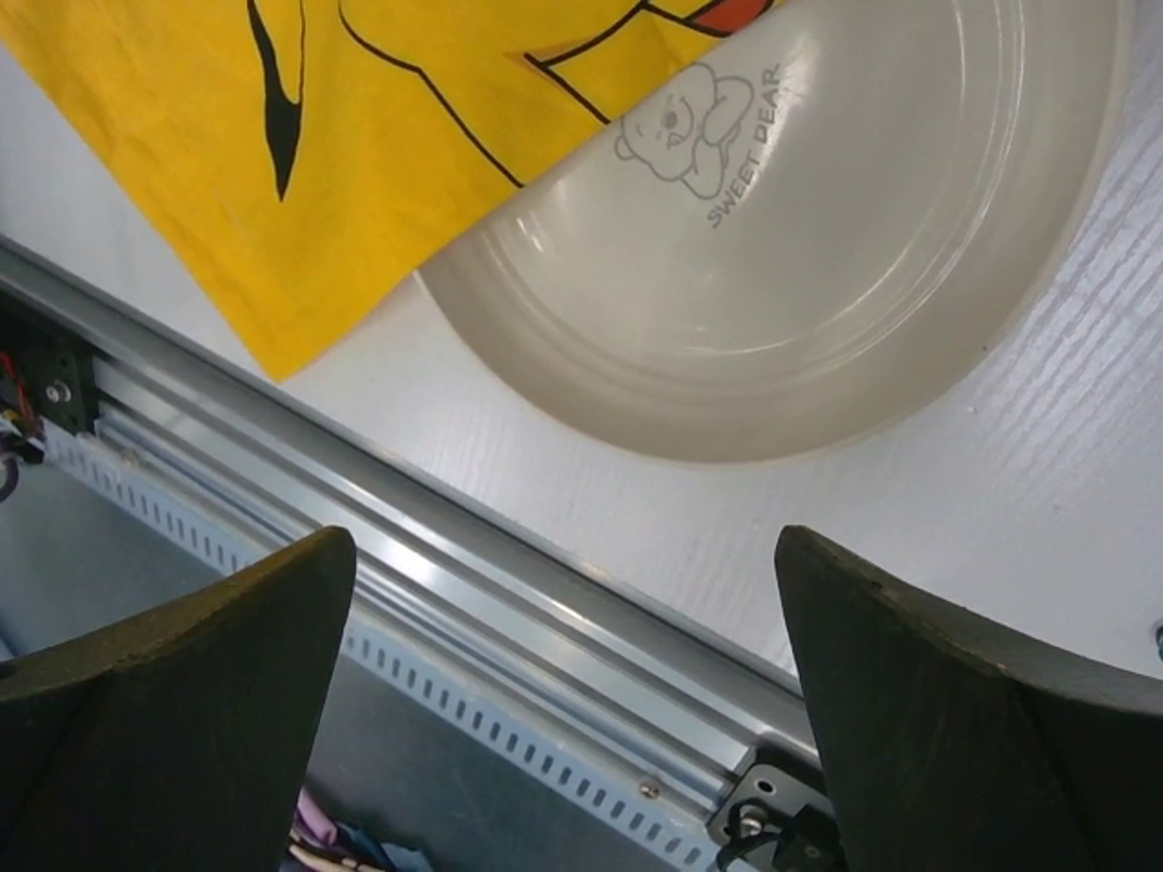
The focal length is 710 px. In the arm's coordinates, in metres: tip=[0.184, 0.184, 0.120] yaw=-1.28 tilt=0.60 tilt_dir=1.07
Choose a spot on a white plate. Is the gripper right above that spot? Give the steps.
White plate: pixel (793, 246)
Where the gripper would land: (711, 369)
Error right in the image ≈ 0.022 m
Error up in the image ≈ 0.043 m
Image right, in the arm's axes = (cos(yaw), sin(yaw)) = (cos(-1.28), sin(-1.28)) = (0.287, -0.958)
Image up, in the arm's axes = (-sin(yaw), cos(yaw)) = (0.958, 0.287)
Move = error right × image right + error up × image up = 0.022 × (0.287, -0.958) + 0.043 × (0.958, 0.287) = (0.048, -0.009) m
New position = tip + move = (0.184, 0.184) + (0.048, -0.009) = (0.232, 0.175) m
Distance to move = √(0.048² + (-0.009)²) = 0.049 m
Lined up (within 0.02 m)? 0.049 ≥ 0.02, so no
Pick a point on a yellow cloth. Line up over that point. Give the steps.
Yellow cloth: pixel (309, 144)
Where the gripper would land: (711, 369)
Error right in the image ≈ -0.158 m
Error up in the image ≈ 0.066 m
Image right, in the arm's axes = (cos(yaw), sin(yaw)) = (cos(-1.28), sin(-1.28)) = (0.287, -0.958)
Image up, in the arm's axes = (-sin(yaw), cos(yaw)) = (0.958, 0.287)
Move = error right × image right + error up × image up = -0.158 × (0.287, -0.958) + 0.066 × (0.958, 0.287) = (0.018, 0.170) m
New position = tip + move = (0.184, 0.184) + (0.018, 0.170) = (0.202, 0.354) m
Distance to move = √(0.018² + 0.170²) = 0.171 m
Already lined up (within 0.02 m)? 0.171 ≥ 0.02, so no
